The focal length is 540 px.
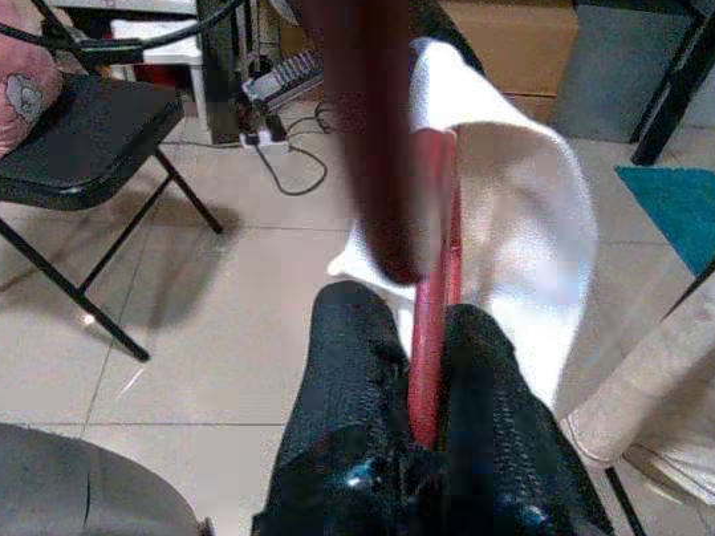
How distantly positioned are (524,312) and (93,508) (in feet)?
1.160

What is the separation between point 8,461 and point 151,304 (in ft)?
2.959

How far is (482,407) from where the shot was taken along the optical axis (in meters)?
0.065

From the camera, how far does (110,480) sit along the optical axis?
38.4 cm

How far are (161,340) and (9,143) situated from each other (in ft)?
1.476

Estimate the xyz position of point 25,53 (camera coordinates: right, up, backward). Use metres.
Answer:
(-0.551, 0.356, -0.892)

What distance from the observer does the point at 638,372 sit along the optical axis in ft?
1.589

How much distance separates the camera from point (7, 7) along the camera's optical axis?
87.1 centimetres

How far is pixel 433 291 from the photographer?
0.241 ft

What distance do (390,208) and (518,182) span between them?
0.049m

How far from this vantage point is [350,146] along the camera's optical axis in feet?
0.215

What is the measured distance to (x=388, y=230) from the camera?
7.0cm

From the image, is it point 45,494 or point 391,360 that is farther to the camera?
point 45,494

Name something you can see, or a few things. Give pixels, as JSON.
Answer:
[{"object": "red hanger", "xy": [431, 312]}]

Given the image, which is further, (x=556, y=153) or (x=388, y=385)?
(x=556, y=153)

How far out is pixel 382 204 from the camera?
0.230ft

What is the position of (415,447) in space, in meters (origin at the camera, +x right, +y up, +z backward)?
(0.007, -0.022, -0.064)
